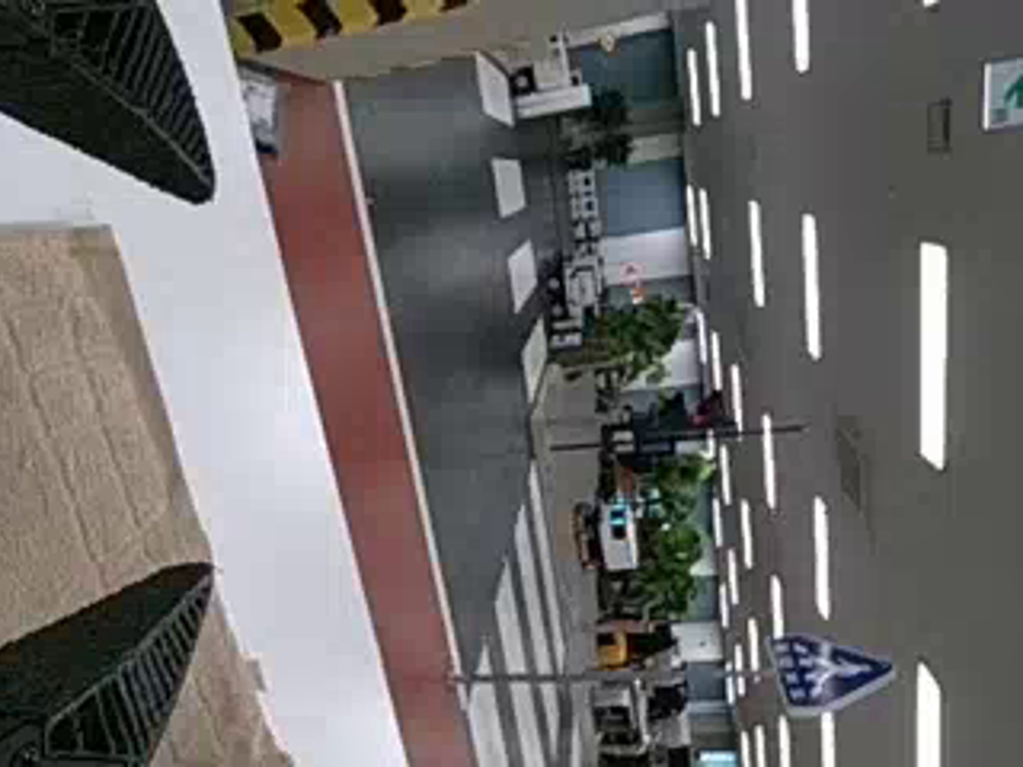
Q1. Judging by the image, how wide do you think the blue sign at (826, 675) is? Use m. A rough figure will do. Tell me briefly.
A1. About 0.5 meters.

Q2. Which is further into the scene, the blue sign at (826, 675) or the white overhead sign at (995, 81)? Tell me briefly.
A2. The blue sign, I'd say.

